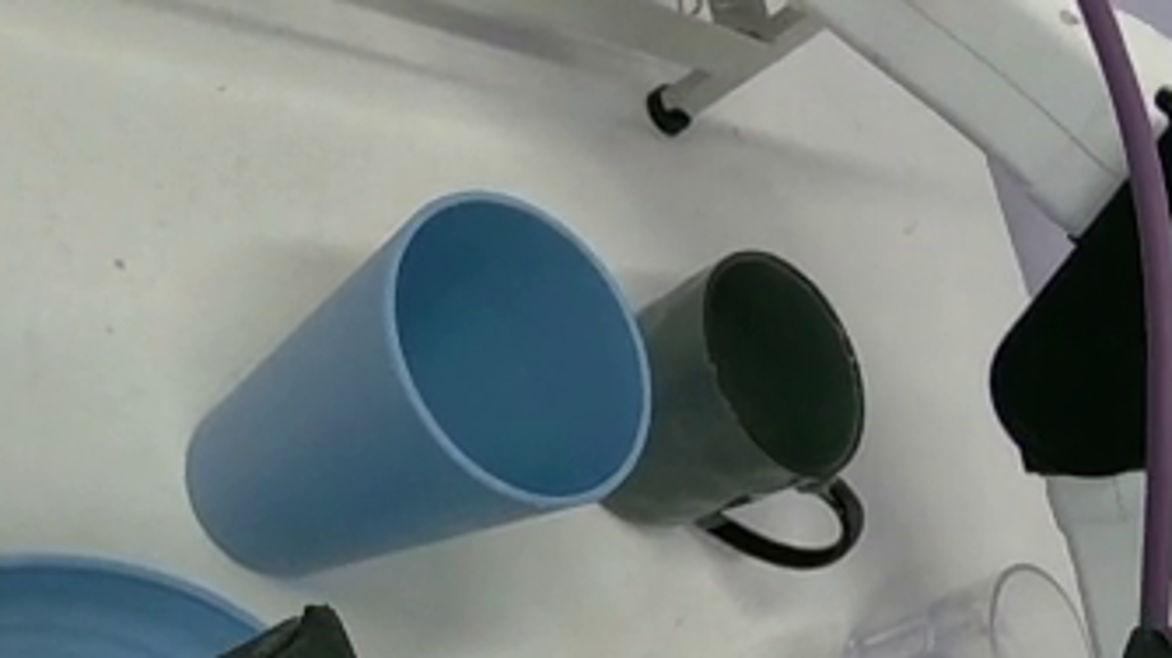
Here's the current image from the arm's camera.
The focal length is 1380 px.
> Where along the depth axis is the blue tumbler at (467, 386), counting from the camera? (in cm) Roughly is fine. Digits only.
42
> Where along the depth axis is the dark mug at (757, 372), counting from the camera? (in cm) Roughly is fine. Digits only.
53
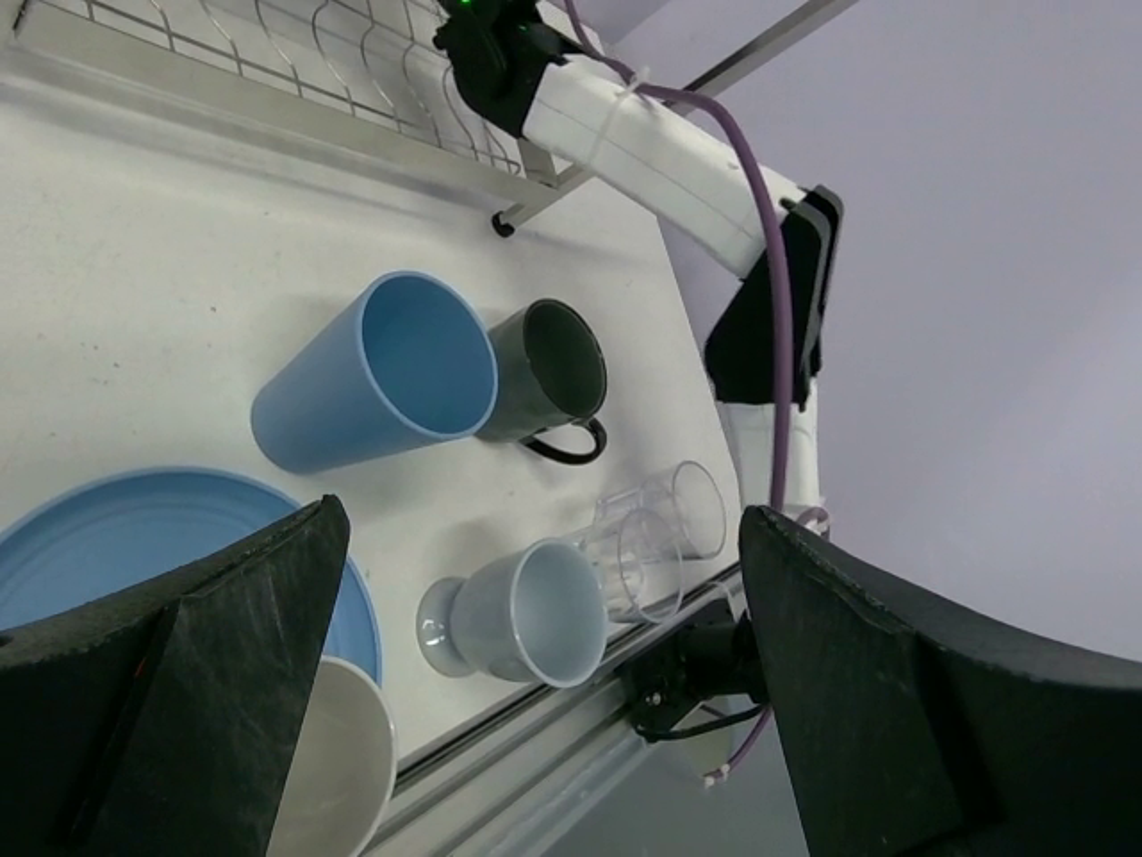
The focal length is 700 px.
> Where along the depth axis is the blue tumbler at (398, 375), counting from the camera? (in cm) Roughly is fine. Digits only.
41
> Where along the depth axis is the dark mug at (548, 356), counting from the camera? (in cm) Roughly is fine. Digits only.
52
